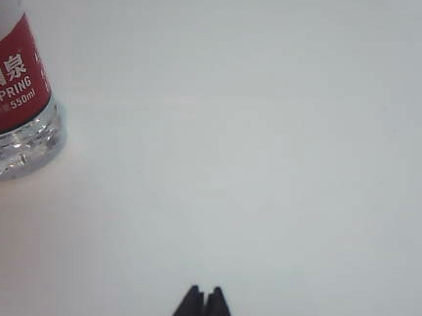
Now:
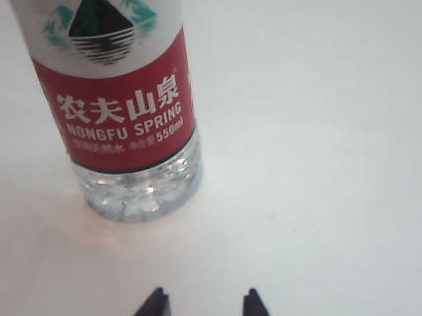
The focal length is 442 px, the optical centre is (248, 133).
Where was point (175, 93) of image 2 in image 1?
[23, 68]
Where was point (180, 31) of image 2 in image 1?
[21, 20]
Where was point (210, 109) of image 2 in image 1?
[75, 89]
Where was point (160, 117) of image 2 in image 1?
[11, 88]
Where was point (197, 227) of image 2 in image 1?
[59, 178]
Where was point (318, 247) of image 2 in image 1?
[156, 181]
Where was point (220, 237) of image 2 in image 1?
[79, 183]
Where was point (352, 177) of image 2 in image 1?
[189, 131]
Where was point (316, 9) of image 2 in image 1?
[175, 1]
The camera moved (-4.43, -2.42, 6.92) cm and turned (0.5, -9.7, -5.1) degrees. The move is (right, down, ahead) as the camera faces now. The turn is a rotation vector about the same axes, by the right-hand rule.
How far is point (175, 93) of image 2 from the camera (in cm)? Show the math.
Same point in image 1: (23, 68)
Lens distortion: small
Without the rotation = (23, 68) rotated by (-0.5, 9.7, 5.1) degrees = (117, 61)
Shift in x = 117 - 175 = -58 px
Pixels from centre = 117 - 248 = -131 px
Depth = (focal length * move right - pixels from centre * move ahead) / shift = (442 * (-4.43) - (-131) * 6.92) / (-58) = (-1958.06 - (-906.52)) / (-58) = -1051.54 / (-58) = 18.1 cm
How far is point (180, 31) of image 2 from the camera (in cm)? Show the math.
Same point in image 1: (21, 20)
Lens distortion: small
Without the rotation = (21, 20) rotated by (-0.5, 9.7, 5.1) degrees = (119, 16)
Shift in x = 119 - 180 = -61 px
Pixels from centre = 119 - 248 = -129 px
Depth = (focal length * move right - pixels from centre * move ahead) / shift = (442 * (-4.43) - (-129) * 6.92) / (-61) = (-1958.06 - (-892.68)) / (-61) = -1065.38 / (-61) = 17.5 cm
